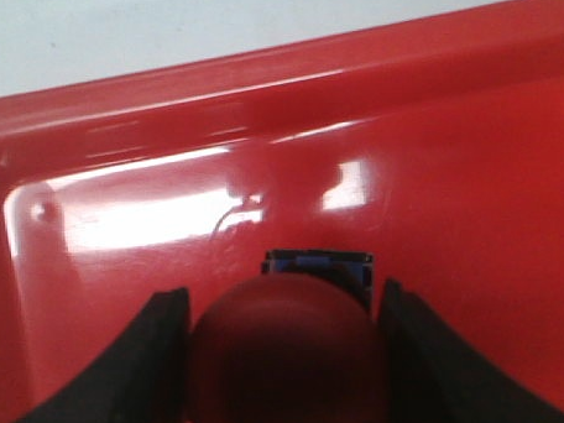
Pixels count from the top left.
How much distance separates the camera from the spot at pixel 213,105 in centimeters? A rough figure will do. 19 cm
Order the spot at pixel 413,365 and the spot at pixel 505,170 by distance to the camera: which is closest? the spot at pixel 413,365
Is it more than 30 cm from the camera to the spot at pixel 162,139? True or false? false
Is it the spot at pixel 345,126 or the spot at pixel 277,257 that's closer to the camera? the spot at pixel 277,257
What distance is the spot at pixel 278,63 from the camera at in centimeters? A rough figure will do. 19 cm
Find the distance between the spot at pixel 277,257 and the spot at pixel 278,63. In centimeters, please. A rough figure will do. 7 cm
